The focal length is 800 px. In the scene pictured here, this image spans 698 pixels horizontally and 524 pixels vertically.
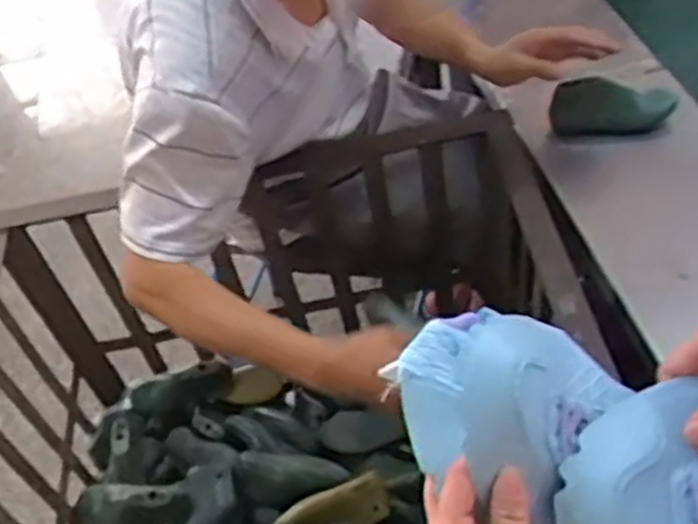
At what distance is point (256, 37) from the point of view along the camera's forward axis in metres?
0.876

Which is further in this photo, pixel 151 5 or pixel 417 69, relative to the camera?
pixel 417 69

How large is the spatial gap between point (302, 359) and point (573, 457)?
0.460 metres

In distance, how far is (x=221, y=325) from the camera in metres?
0.888

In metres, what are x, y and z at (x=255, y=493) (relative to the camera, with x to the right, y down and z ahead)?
(-0.136, 0.337, 1.175)

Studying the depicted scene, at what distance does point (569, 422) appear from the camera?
47.3 centimetres

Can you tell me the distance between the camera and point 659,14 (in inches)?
48.76

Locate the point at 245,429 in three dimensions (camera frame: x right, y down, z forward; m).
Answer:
(-0.160, 0.260, 1.254)

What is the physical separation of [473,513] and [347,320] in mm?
878

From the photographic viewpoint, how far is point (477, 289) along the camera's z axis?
51.96 inches

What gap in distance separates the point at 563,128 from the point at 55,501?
857mm

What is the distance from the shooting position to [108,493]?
3.772ft

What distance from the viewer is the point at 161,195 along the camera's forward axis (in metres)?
0.902

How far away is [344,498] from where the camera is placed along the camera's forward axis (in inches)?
43.71

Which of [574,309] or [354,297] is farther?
[354,297]

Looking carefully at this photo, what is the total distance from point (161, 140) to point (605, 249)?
24.71 inches

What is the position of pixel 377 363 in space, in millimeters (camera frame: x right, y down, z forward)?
(30, 108, 859)

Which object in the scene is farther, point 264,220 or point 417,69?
point 417,69

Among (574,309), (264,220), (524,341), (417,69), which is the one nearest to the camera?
(524,341)

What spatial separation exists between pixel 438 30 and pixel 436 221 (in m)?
0.269

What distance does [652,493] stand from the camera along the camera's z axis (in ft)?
1.477

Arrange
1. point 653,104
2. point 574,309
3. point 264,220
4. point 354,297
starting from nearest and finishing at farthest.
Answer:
point 574,309 < point 653,104 < point 264,220 < point 354,297

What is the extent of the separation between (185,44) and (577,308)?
491 mm
